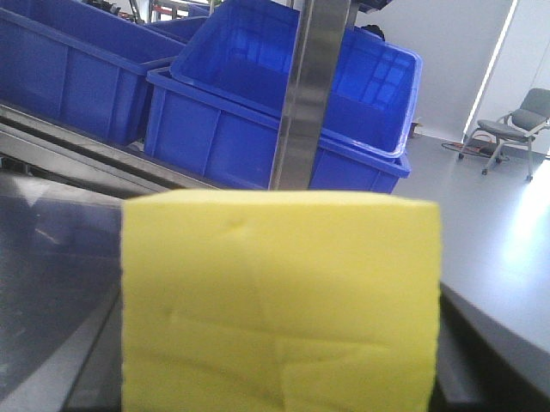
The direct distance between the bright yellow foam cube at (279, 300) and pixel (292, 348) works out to 1.0 cm.
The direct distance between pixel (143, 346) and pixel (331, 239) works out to 4.0 cm.
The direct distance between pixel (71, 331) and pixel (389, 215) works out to 45.1 cm.
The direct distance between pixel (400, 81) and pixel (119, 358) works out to 93.9 cm.
